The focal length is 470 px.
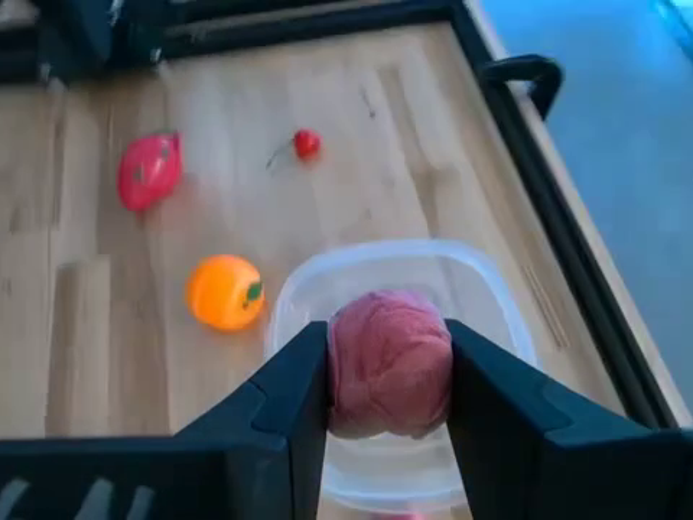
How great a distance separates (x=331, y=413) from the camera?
93 mm

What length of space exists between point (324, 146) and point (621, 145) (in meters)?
1.485

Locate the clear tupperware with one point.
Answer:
(487, 295)

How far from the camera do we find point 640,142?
61.59 inches

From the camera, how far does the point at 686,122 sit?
1.601 m

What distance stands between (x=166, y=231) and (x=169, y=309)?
0.071m

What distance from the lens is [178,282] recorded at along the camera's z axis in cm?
37.8

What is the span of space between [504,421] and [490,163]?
1.279 ft

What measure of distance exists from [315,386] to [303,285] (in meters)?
0.298

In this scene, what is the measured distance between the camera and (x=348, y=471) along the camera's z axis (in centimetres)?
31.7

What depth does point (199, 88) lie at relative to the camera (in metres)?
0.471

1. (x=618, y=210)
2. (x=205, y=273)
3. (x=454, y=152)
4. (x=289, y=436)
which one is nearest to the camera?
(x=289, y=436)

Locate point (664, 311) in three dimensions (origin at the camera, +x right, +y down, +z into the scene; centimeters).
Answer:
(88.7, 14.3, 130.1)

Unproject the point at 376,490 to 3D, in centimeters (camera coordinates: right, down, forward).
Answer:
(2.0, 15.3, 31.1)

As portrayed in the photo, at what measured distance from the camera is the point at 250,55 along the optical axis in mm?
491

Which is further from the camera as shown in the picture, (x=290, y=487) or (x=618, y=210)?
(x=618, y=210)

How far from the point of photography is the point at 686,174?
1506mm

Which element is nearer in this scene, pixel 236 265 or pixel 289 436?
pixel 289 436
